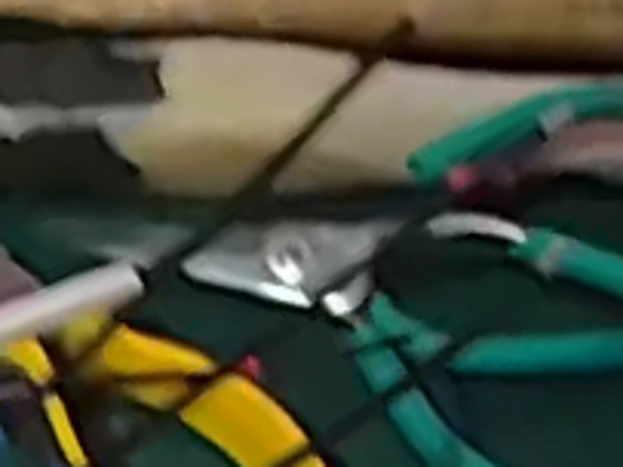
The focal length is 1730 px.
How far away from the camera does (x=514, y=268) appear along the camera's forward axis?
407mm

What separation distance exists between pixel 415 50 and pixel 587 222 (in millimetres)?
73

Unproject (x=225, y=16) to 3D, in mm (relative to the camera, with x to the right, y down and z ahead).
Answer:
(-22, -55, 446)

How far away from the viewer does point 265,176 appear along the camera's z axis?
42.2cm

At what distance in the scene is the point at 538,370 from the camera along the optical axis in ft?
1.32

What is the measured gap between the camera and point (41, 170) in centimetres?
43.2

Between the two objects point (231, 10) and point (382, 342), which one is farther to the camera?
point (231, 10)

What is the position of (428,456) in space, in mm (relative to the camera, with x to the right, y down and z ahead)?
(26, 49, 383)

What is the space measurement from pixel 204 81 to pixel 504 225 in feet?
0.27

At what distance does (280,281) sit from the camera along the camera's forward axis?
415mm

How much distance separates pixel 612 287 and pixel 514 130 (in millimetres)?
44

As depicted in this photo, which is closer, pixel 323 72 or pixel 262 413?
pixel 262 413

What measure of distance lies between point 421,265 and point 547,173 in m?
0.04

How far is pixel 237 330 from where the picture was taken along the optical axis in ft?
1.34

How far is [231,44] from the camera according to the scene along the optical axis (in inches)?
16.95

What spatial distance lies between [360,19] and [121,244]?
0.280ft

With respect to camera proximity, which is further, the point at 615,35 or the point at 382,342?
the point at 615,35

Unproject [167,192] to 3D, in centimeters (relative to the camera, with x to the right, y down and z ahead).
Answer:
(-3.5, -1.0, 42.8)

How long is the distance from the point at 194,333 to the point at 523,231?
0.08 meters

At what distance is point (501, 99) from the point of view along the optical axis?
414 millimetres

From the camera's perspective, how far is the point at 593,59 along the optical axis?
1.437 ft
